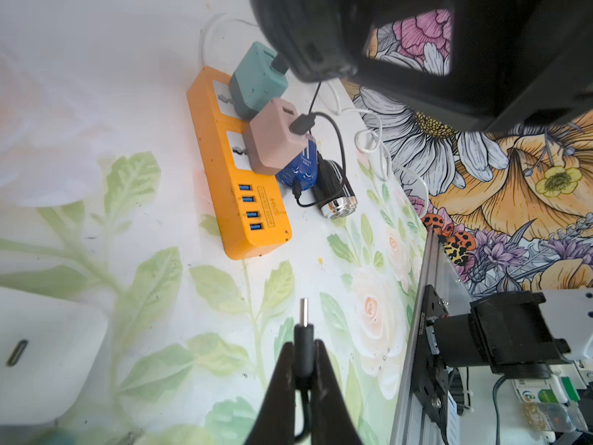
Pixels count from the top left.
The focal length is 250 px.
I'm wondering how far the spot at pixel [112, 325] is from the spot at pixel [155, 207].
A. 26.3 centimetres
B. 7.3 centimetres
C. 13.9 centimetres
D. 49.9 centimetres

B

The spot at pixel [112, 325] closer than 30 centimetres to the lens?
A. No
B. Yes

B

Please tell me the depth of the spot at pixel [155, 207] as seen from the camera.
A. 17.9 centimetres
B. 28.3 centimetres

A

